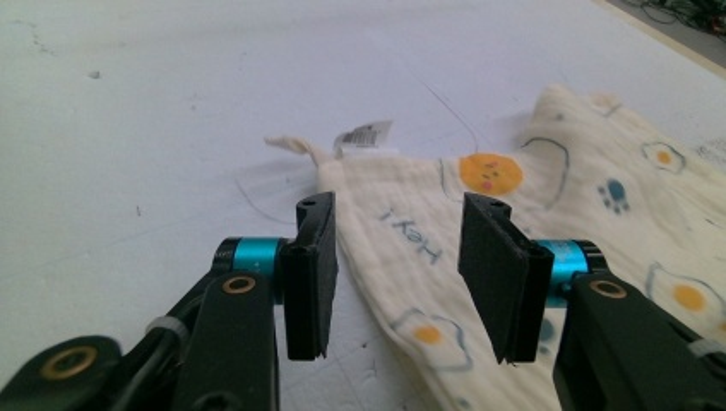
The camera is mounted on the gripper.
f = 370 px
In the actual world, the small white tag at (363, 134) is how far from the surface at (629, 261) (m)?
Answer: ~0.153 meters
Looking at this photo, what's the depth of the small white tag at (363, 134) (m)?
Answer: It's 0.214 meters away.
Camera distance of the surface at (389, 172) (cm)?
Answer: Roughly 19.5 centimeters from the viewpoint.
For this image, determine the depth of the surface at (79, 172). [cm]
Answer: It's about 16.5 centimeters away.
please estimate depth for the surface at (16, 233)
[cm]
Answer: 14.3 centimeters from the camera.
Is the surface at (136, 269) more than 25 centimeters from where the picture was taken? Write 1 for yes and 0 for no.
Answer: 0
